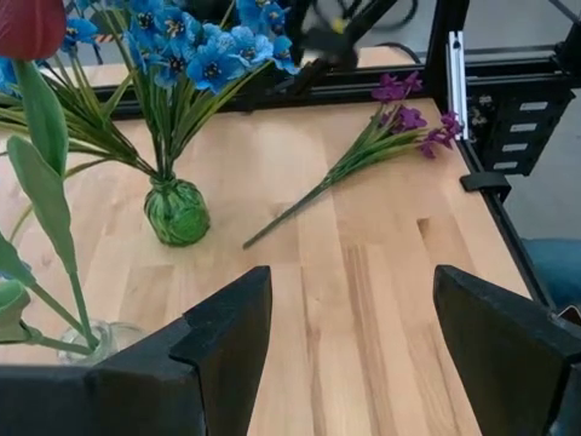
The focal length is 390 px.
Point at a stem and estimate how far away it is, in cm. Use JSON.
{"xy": [328, 182], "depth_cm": 50.3}
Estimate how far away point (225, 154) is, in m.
0.553
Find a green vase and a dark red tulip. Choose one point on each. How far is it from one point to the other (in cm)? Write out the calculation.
Green vase: at (174, 205), depth ≈ 41.6 cm
Dark red tulip: at (16, 28), depth ≈ 14.1 cm
Offset across the image ≈ 6.7 cm
Depth offset = 41.6 − 14.1 = 27.5 cm
Total distance = √(offset across the image² + depth offset²) = √(6.7² + 27.5²) = 28.3 cm
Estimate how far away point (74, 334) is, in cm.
25.0
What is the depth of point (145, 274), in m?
0.427
